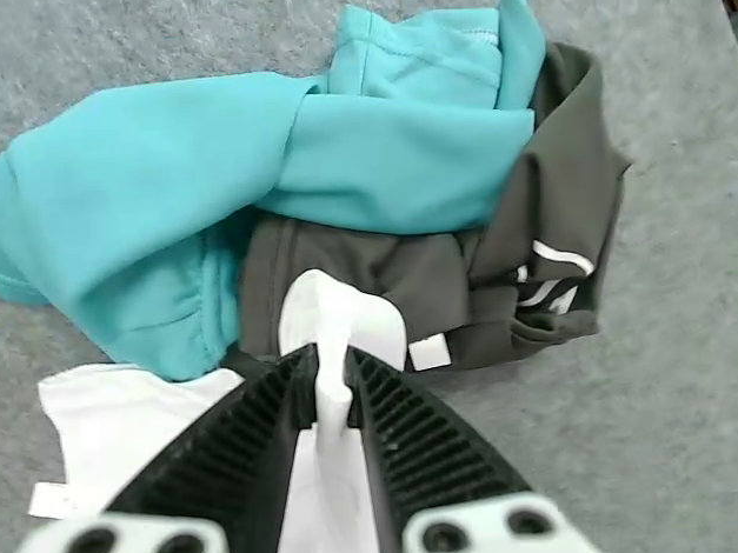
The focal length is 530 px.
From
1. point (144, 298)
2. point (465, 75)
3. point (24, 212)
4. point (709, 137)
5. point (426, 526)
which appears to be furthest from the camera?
point (709, 137)

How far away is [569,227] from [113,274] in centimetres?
18.4

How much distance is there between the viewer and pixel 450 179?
0.220 metres

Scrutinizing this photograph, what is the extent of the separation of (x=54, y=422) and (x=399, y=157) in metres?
0.188

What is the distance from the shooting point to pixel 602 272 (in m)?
0.249

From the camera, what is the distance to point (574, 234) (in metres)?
0.232

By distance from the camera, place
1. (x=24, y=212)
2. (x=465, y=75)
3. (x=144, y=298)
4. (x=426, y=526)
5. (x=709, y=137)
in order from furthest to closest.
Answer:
(x=709, y=137), (x=465, y=75), (x=144, y=298), (x=24, y=212), (x=426, y=526)

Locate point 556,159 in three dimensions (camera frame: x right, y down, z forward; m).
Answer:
(0.077, -0.048, 0.222)

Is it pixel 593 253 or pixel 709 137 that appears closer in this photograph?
pixel 593 253

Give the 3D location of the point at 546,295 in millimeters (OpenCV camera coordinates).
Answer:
(78, 9, 238)

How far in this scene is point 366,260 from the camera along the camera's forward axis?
0.225 meters

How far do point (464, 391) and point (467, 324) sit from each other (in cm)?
7.6

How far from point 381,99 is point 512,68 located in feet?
0.241

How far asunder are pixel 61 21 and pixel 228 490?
0.756 feet

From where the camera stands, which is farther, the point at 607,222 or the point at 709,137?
the point at 709,137

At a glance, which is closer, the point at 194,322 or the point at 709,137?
the point at 194,322

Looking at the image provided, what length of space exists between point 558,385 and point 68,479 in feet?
0.803

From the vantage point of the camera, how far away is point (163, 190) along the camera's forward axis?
7.39 inches

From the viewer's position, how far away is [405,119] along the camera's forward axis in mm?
207

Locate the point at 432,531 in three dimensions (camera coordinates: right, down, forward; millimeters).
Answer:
(9, 34, 73)

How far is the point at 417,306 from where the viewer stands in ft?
0.696

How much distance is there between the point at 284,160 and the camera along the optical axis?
20.1 cm

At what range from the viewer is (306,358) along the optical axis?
0.126m
